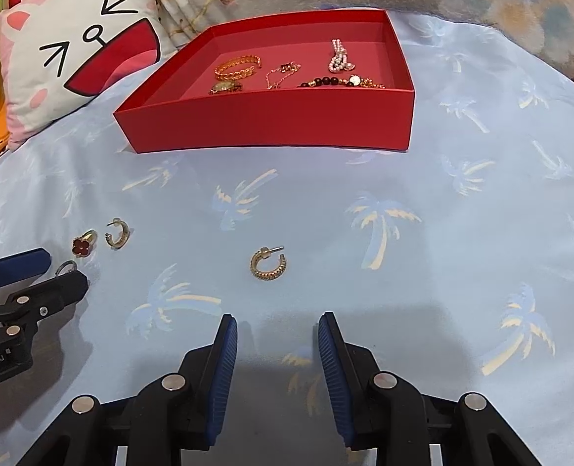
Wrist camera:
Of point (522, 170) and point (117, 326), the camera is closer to point (117, 326).
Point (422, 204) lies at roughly 17.2 cm from the camera.
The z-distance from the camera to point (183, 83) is 32.0 cm.
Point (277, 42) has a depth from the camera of 36.6 cm.
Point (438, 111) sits 23.5 cm from the camera.
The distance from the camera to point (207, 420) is 6.4 cm.
